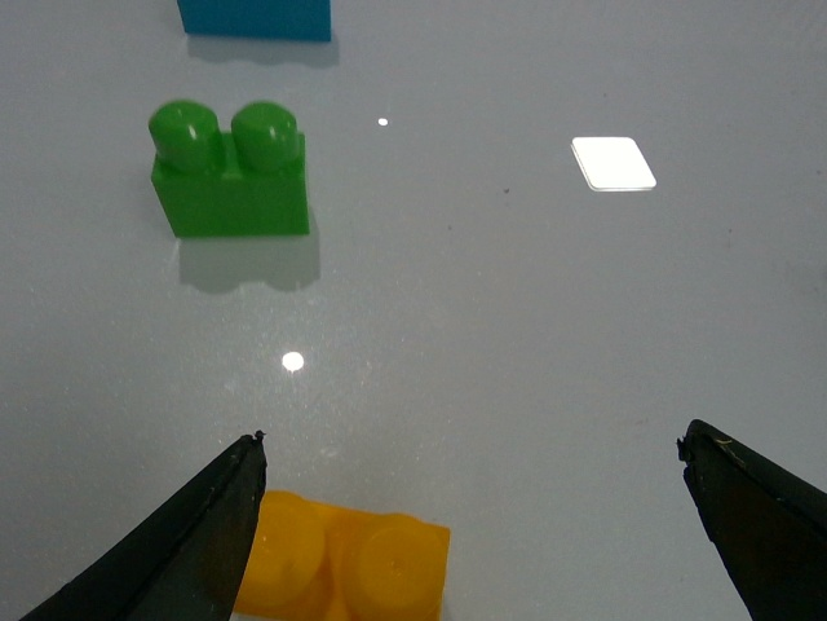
Would you say the green brick at (230, 174) is left or right of the gripper?
Answer:
Left
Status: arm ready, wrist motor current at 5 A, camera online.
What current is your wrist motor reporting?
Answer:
My wrist motor is reporting 5 A.
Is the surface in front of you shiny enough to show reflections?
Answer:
Yes, the grey surface shows reflections.
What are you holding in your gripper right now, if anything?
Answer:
I'm not holding anything; my gripper is open and empty.
If the end effector should aim straight at the yellow block at (343, 569), what in-plane move is needed (centimetres)?
Answer:
Left: 2.6 centimeters, down: 4.9 centimeters
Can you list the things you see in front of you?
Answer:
I see a green block, a blue block, an orange-yellow block and a small white square on a grey surface, along with my two dark gripper fingers.
